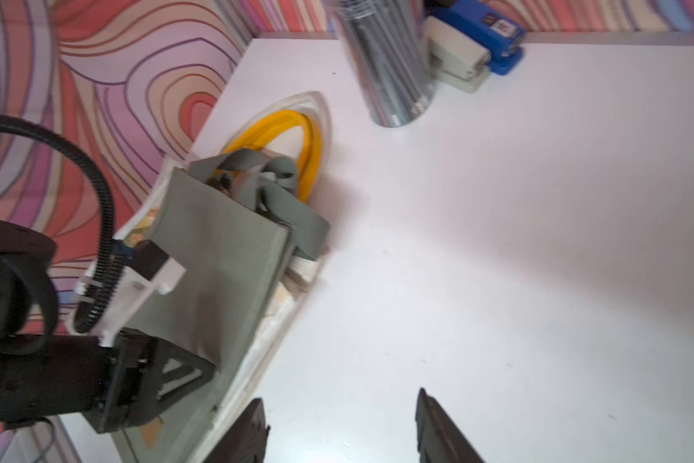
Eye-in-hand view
what sideways move puts the gripper in line with the bag at pixel <226, 262>? Use mm. 144 to the left
tcp to the bag at pixel <226, 262> along the approach axis, how far
Use mm. Leave out the unit. 231
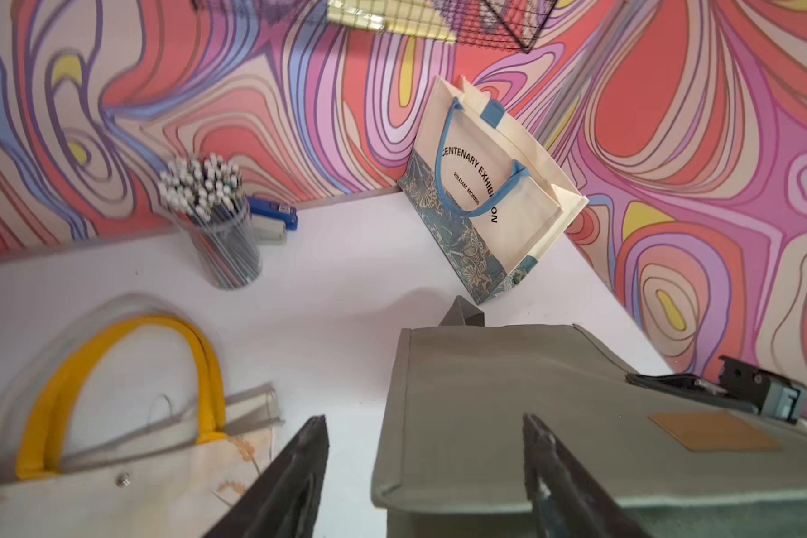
what sideways move puts the gripper in line with the shiny metal snap at pixel <122, 479>? Use mm. 319 to the left
tcp to the shiny metal snap at pixel <122, 479> along the approach axis, how far
Use mm. Leave out the unit. 128
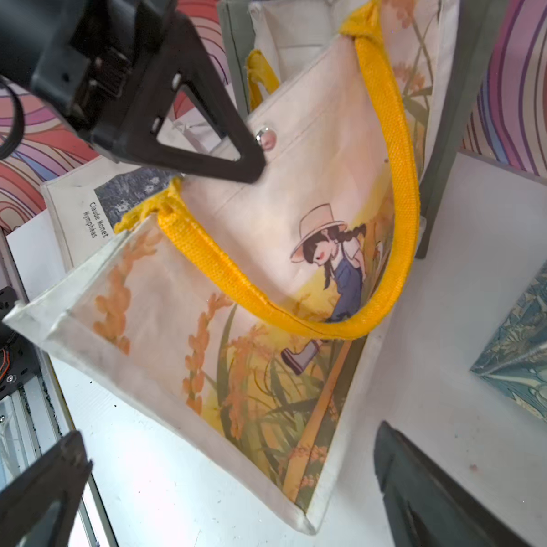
what sideways move puts the gripper in line with the hat at pixel <321, 220>? Use mm. 59 to the right
tcp to the hat at pixel <321, 220> along the approach axis, how far
Use mm. Leave out the unit. 150
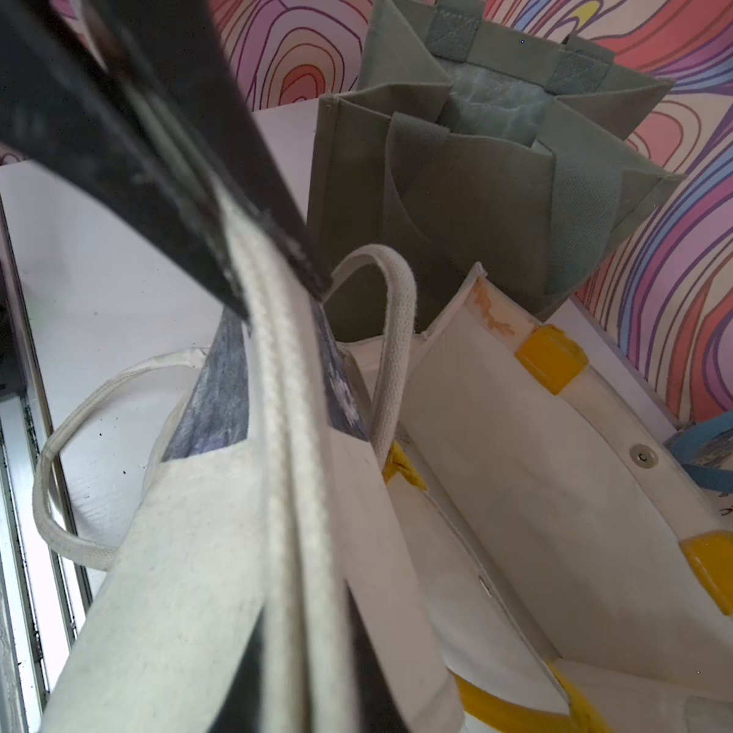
what sideways move puts the gripper in line with the cream bag at pixel <540, 477>? Use mm. 190 to the right
tcp to the cream bag at pixel <540, 477> along the approach axis, how far
Use mm. Leave out the unit. 210
